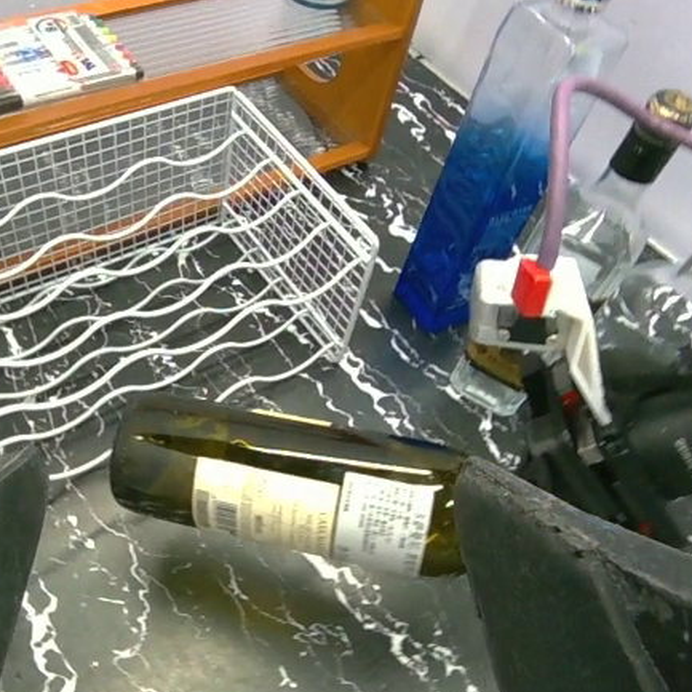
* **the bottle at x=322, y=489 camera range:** 36.0 cm
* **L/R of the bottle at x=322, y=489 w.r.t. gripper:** right
